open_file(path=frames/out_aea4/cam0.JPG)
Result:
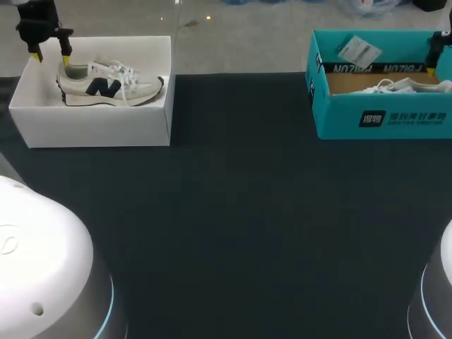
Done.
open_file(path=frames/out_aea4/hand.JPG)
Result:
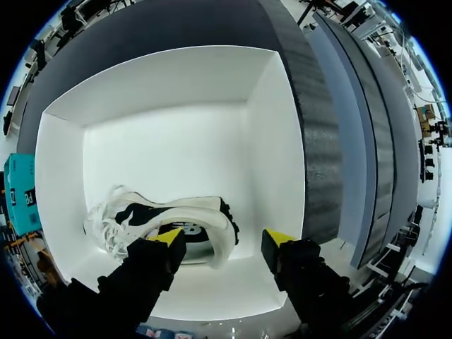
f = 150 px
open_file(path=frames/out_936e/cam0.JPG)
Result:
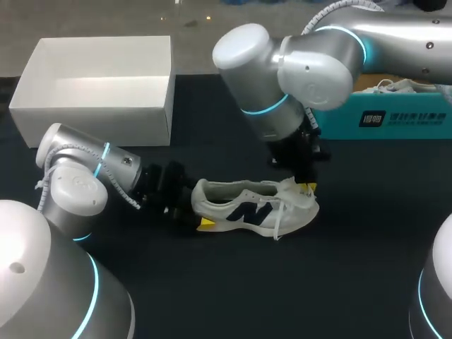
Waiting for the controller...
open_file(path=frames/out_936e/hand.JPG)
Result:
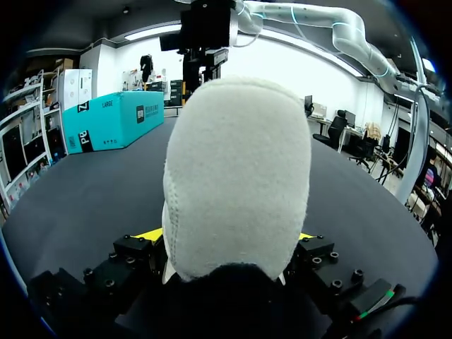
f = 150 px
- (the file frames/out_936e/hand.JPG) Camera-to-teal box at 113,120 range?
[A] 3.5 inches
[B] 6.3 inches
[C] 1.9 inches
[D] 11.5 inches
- [D] 11.5 inches
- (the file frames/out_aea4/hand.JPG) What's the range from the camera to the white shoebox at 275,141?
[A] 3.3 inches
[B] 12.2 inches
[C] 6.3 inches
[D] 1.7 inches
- [C] 6.3 inches
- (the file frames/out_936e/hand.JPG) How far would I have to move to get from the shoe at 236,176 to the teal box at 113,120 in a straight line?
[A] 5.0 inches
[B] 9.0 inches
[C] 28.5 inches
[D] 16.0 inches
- [D] 16.0 inches
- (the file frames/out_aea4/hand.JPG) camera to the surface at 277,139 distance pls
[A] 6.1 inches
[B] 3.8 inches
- [A] 6.1 inches
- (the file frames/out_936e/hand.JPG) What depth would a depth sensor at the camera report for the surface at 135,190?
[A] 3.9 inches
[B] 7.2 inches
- [B] 7.2 inches
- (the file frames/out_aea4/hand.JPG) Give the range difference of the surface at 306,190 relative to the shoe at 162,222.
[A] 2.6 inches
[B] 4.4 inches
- [B] 4.4 inches
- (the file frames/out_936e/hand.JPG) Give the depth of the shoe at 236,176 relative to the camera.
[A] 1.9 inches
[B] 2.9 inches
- [A] 1.9 inches
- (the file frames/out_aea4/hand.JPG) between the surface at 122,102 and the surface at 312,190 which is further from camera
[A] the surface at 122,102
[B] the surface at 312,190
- [B] the surface at 312,190
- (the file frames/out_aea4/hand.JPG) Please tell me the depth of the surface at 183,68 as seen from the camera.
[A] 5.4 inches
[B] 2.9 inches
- [A] 5.4 inches
